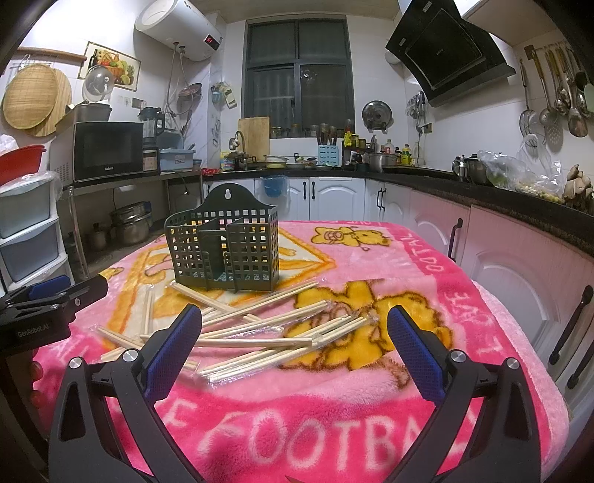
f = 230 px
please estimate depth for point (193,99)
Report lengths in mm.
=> ~1618mm
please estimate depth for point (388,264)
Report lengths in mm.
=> ~428mm
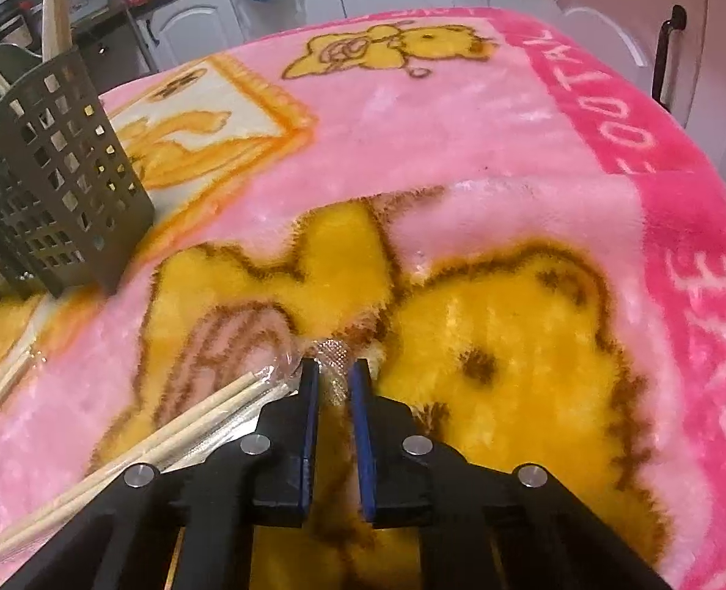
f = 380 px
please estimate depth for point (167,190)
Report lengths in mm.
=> ~221mm
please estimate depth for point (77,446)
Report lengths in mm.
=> ~119mm
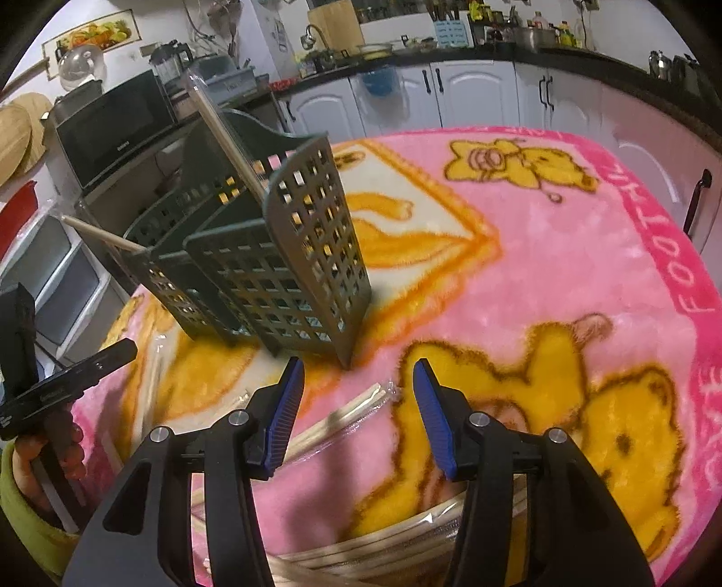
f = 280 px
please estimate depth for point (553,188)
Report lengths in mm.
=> ~239mm
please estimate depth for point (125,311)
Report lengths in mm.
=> ~333mm
